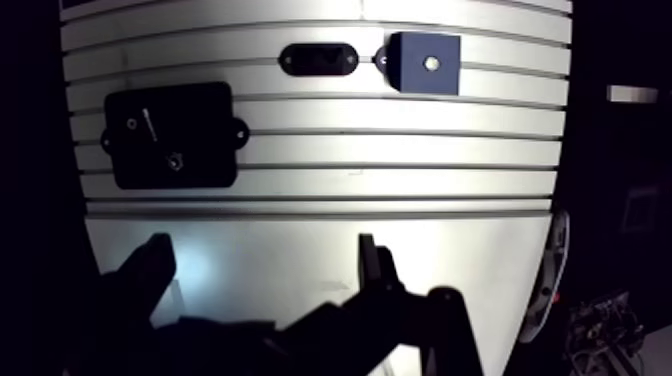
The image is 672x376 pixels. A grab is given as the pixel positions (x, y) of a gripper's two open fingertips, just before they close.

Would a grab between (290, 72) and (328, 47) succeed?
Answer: No

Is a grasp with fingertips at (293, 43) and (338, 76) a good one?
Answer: No

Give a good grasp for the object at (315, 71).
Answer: [[315, 32], [315, 87]]

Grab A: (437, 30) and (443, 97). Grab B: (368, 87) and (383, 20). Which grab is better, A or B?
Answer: A

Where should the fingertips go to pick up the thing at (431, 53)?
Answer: [[415, 96], [417, 27]]

